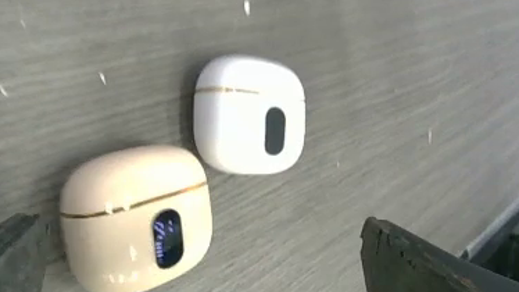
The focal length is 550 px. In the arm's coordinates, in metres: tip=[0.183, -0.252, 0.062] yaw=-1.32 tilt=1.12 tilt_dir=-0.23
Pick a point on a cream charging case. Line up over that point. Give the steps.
Cream charging case: pixel (136, 212)
Where the gripper would land: (155, 228)
Offset right in the picture ~ -0.007 m
Offset up in the picture ~ 0.006 m
Picture right, in the arm's axes = (cos(yaw), sin(yaw)) = (cos(-1.32), sin(-1.32)) = (0.248, -0.969)
Picture up, in the arm's axes = (-sin(yaw), cos(yaw)) = (0.969, 0.248)
Move = offset right * picture right + offset up * picture up = -0.007 * (0.248, -0.969) + 0.006 * (0.969, 0.248) = (0.004, 0.008) m
New position = tip + move = (0.183, -0.252) + (0.004, 0.008) = (0.187, -0.244) m
Distance to move = sqrt(0.004**2 + 0.008**2) = 0.009 m
Lined up before the move (within 0.02 m)? 0.009 < 0.02, so yes
